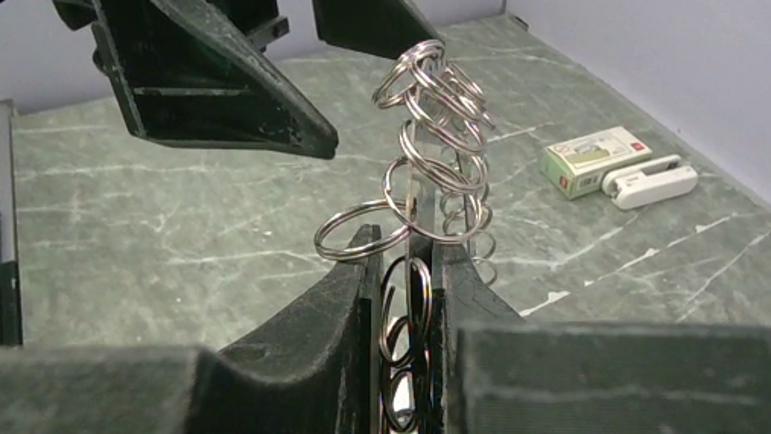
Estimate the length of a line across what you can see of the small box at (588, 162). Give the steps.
Real span ≈ 11.6 cm
Opposite edges: (548, 176), (643, 145)
Apparent span = √((643 − 548)² + (176 − 145)²) = 100 px
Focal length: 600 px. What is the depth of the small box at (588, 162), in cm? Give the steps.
Depth = focal length × real span / apparent span = 600 × 11.6 / 100 = 69.6 cm
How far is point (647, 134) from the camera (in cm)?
75.3
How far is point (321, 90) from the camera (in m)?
0.779
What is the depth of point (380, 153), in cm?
68.9
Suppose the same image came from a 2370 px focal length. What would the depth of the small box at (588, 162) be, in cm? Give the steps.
Depth = focal length × real span / apparent span = 2370 × 11.6 / 100 = 274.9 cm
